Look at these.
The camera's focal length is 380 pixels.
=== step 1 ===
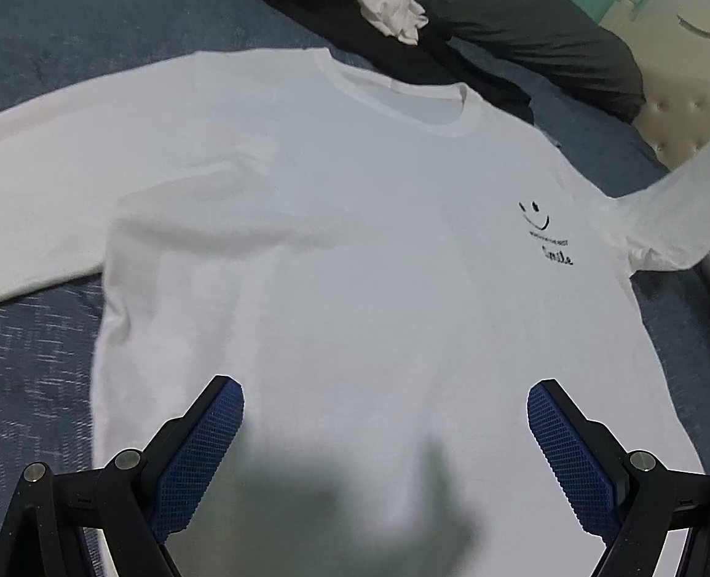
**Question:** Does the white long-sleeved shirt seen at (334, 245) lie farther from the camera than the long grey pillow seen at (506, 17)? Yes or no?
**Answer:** No.

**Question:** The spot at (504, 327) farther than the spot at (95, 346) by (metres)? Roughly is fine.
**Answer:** 0.11 m.

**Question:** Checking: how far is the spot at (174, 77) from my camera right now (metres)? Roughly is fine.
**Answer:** 0.24 m.

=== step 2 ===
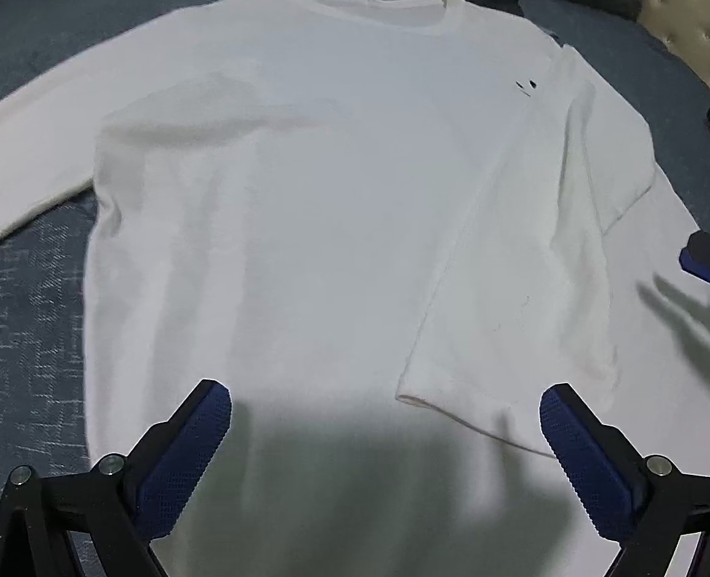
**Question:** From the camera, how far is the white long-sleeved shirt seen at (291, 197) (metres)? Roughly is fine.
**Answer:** 0.18 m.

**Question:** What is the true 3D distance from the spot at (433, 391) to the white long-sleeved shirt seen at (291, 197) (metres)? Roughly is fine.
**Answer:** 0.11 m.

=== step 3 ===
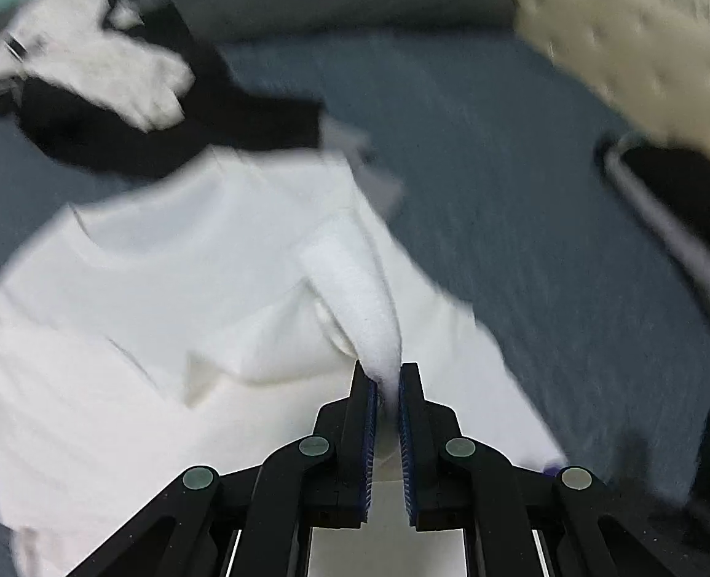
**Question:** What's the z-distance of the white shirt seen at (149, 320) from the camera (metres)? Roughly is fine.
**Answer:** 0.29 m.

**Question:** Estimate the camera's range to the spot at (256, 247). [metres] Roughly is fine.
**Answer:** 0.34 m.

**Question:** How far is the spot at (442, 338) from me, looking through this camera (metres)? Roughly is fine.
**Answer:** 0.32 m.

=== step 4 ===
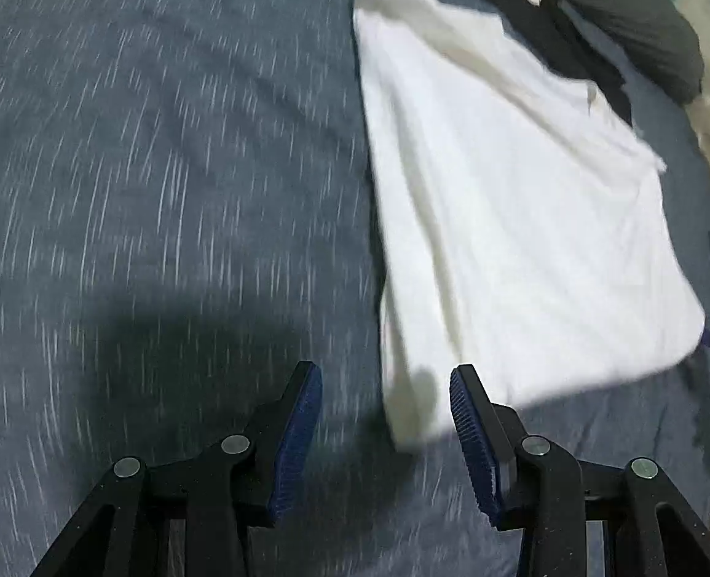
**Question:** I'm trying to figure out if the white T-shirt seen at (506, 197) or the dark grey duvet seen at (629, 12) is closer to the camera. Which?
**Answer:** The white T-shirt.

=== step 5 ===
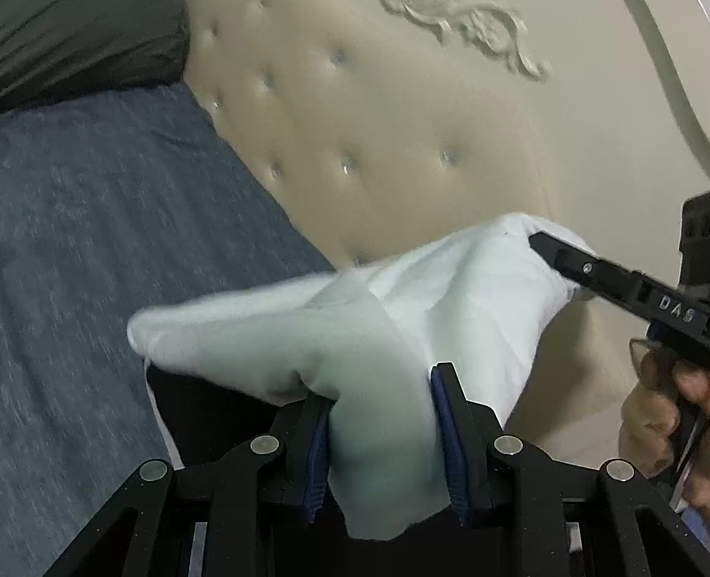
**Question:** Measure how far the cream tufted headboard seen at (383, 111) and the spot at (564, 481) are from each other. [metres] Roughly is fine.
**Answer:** 0.39 m.

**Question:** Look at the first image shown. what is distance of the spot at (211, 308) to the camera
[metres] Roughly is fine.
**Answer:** 0.17 m.

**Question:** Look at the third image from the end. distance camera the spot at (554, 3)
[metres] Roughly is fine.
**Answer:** 0.62 m.

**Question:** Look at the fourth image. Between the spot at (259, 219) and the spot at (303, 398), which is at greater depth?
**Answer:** The spot at (259, 219).

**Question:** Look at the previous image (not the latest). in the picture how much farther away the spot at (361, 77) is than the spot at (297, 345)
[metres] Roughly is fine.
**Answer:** 0.05 m.

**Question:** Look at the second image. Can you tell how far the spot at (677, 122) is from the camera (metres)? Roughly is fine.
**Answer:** 0.40 m.

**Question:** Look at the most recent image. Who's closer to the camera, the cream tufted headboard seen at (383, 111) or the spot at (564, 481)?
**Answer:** The spot at (564, 481).

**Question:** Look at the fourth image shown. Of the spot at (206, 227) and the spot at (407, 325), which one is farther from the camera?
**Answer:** The spot at (407, 325).

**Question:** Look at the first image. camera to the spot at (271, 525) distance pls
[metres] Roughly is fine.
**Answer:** 0.14 m.

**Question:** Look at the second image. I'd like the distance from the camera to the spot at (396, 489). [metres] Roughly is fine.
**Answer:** 0.13 m.

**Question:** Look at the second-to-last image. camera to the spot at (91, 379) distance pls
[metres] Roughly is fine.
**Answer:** 0.10 m.

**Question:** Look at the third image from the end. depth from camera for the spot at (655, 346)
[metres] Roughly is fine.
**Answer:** 0.35 m.

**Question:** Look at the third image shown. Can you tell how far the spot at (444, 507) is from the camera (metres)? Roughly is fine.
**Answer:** 0.07 m.

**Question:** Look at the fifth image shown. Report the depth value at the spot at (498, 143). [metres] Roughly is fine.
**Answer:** 0.32 m.

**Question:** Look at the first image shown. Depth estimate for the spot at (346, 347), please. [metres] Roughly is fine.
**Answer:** 0.19 m.

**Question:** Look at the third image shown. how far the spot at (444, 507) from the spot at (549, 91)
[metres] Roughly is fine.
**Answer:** 0.86 m.

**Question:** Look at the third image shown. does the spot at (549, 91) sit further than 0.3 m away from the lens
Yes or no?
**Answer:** Yes.

